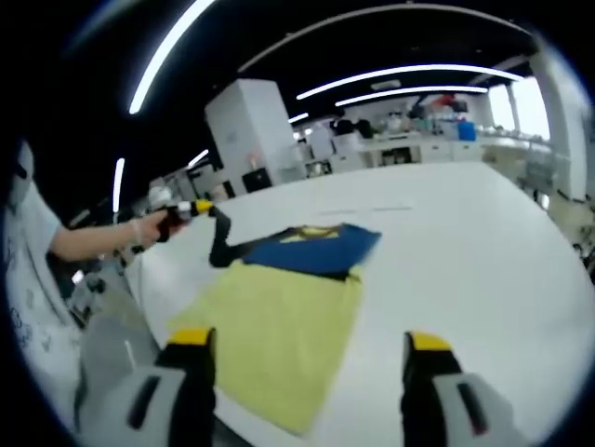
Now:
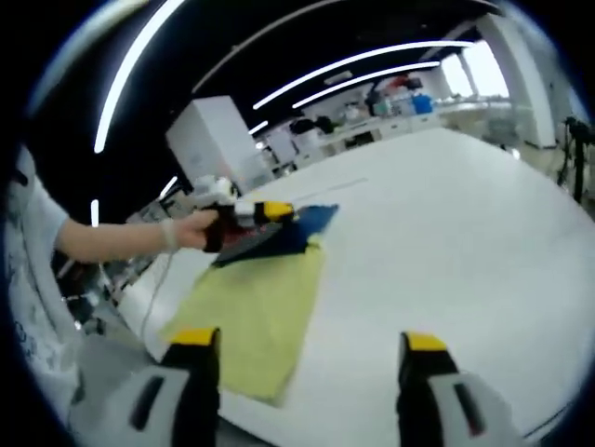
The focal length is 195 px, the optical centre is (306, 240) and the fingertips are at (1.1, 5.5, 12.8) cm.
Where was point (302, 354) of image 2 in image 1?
[333, 392]
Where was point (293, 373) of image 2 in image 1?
[322, 410]
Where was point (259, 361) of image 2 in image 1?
[287, 391]
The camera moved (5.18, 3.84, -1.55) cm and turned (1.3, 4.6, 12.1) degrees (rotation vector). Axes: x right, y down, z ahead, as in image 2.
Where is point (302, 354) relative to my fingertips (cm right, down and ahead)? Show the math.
Same point in image 1: (333, 392)
Lens distortion: too large to triangulate
Estimated depth ≈ 17.7 cm
Right of the camera ≈ -0.4 cm
Down from the camera ≈ 11.7 cm
Offset = (right, down, depth) − fingertips = (-0.4, 11.7, 17.7) − (1.1, 5.5, 12.8) = (-1.5, 6.2, 4.9) cm
If I closed now, would that point be between the fingertips? no
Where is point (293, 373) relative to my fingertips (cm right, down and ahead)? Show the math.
Same point in image 1: (322, 410)
Lens distortion: too large to triangulate
Estimated depth ≈ 16.1 cm
Right of the camera ≈ -1.3 cm
Down from the camera ≈ 13.1 cm
Offset = (right, down, depth) − fingertips = (-1.3, 13.1, 16.1) − (1.1, 5.5, 12.8) = (-2.4, 7.6, 3.3) cm
If I closed now, would that point be between the fingertips? no
